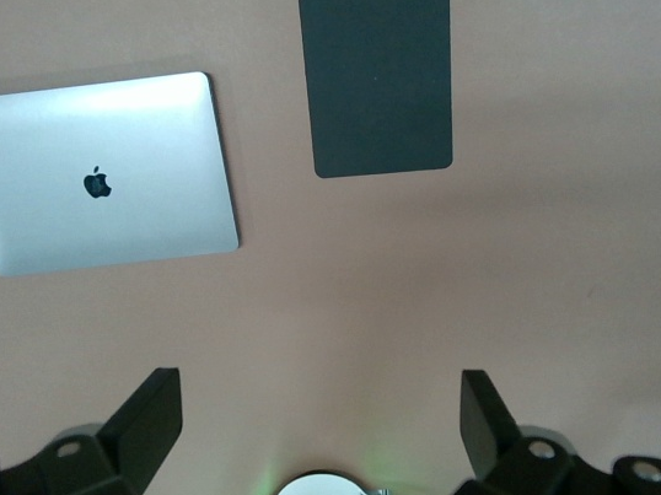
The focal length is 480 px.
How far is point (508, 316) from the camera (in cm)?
63.6
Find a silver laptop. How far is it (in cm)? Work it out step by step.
Position in the image: (98, 175)
Edges: (82, 87), (103, 265)
Apparent size = sqrt((103 - 82)^2 + (265 - 87)^2) = 179 px
Real size ≈ 21.3 cm
Distance from the camera = focal length * real size / apparent size = 480 * 21.3 / 179 = 57.1 cm
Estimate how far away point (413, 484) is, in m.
0.712
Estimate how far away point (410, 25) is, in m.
0.525
